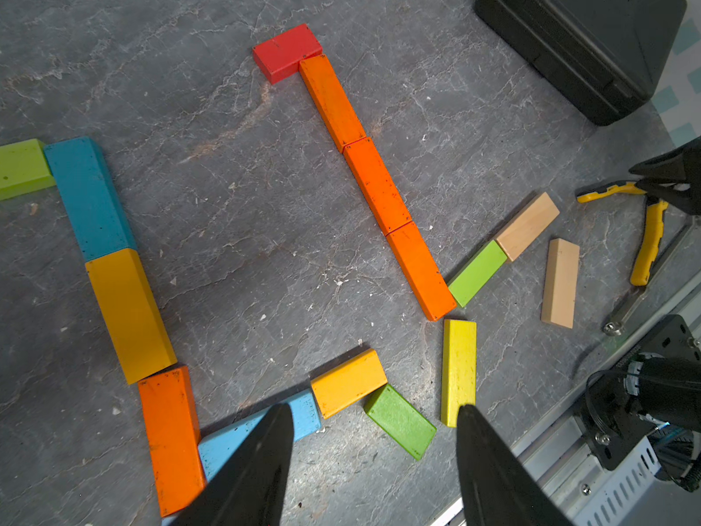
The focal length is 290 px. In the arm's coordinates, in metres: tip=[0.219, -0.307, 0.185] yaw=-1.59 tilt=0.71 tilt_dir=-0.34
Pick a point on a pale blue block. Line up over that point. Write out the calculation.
Pale blue block: pixel (74, 158)
Where the gripper would land: (320, 357)
Offset right in the picture ≈ -0.193 m
Offset up in the picture ≈ 0.142 m
Picture right, in the arm's axes = (cos(yaw), sin(yaw)) = (cos(-1.59), sin(-1.59)) = (-0.019, -1.000)
Picture up, in the arm's axes = (-sin(yaw), cos(yaw)) = (1.000, -0.019)
Move = offset right × picture right + offset up × picture up = -0.193 × (-0.019, -1.000) + 0.142 × (1.000, -0.019) = (0.146, 0.190) m
New position = tip + move = (0.219, -0.307) + (0.146, 0.190) = (0.365, -0.117) m
Distance to move = √(0.146² + 0.190²) = 0.240 m
Lined up to begin with (within 0.02 m)? 0.240 ≥ 0.02, so no
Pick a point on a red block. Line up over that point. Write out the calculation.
Red block: pixel (279, 55)
Where the gripper would land: (320, 357)
Offset right in the picture ≈ -0.050 m
Offset up in the picture ≈ 0.260 m
Picture right, in the arm's axes = (cos(yaw), sin(yaw)) = (cos(-1.59), sin(-1.59)) = (-0.019, -1.000)
Picture up, in the arm's axes = (-sin(yaw), cos(yaw)) = (1.000, -0.019)
Move = offset right × picture right + offset up × picture up = -0.050 × (-0.019, -1.000) + 0.260 × (1.000, -0.019) = (0.261, 0.045) m
New position = tip + move = (0.219, -0.307) + (0.261, 0.045) = (0.480, -0.262) m
Distance to move = √(0.261² + 0.045²) = 0.265 m
Lined up to begin with (within 0.02 m)? 0.265 ≥ 0.02, so no
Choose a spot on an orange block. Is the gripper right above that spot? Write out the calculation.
Orange block: pixel (171, 419)
Where the gripper would land: (320, 357)
Offset right in the picture ≈ -0.107 m
Offset up in the picture ≈ -0.036 m
Picture right, in the arm's axes = (cos(yaw), sin(yaw)) = (cos(-1.59), sin(-1.59)) = (-0.019, -1.000)
Picture up, in the arm's axes = (-sin(yaw), cos(yaw)) = (1.000, -0.019)
Move = offset right × picture right + offset up × picture up = -0.107 × (-0.019, -1.000) + (-0.036) × (1.000, -0.019) = (-0.034, 0.108) m
New position = tip + move = (0.219, -0.307) + (-0.034, 0.108) = (0.185, -0.199) m
Distance to move = √((-0.034)² + 0.108²) = 0.113 m
Lined up (within 0.02 m)? 0.113 ≥ 0.02, so no
